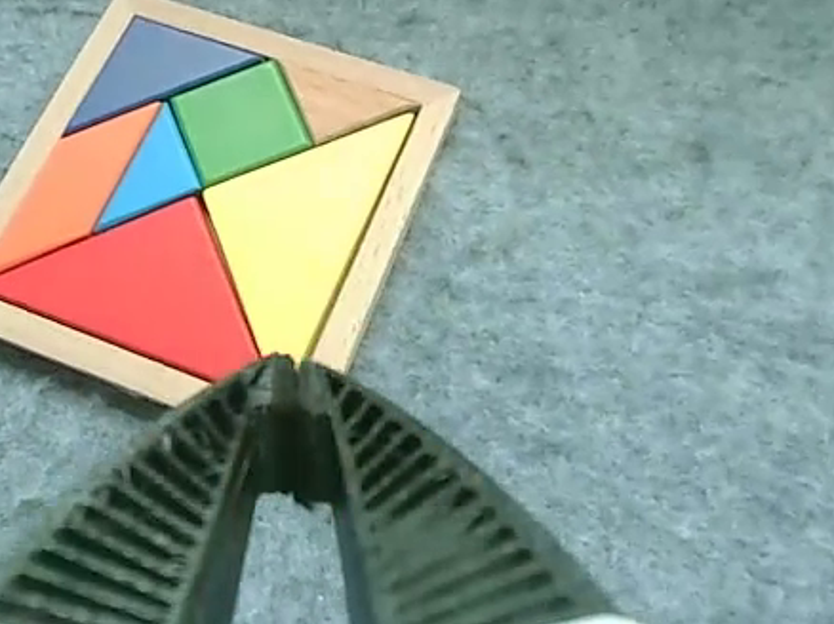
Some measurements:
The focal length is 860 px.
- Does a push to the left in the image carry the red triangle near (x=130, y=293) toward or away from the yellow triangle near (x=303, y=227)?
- away from
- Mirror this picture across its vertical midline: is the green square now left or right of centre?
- right
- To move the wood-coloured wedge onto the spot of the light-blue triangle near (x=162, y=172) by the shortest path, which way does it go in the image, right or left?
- left
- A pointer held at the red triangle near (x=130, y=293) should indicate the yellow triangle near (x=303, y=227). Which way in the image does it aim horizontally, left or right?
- right
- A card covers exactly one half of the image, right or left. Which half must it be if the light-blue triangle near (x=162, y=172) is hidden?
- left
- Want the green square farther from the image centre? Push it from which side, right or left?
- right
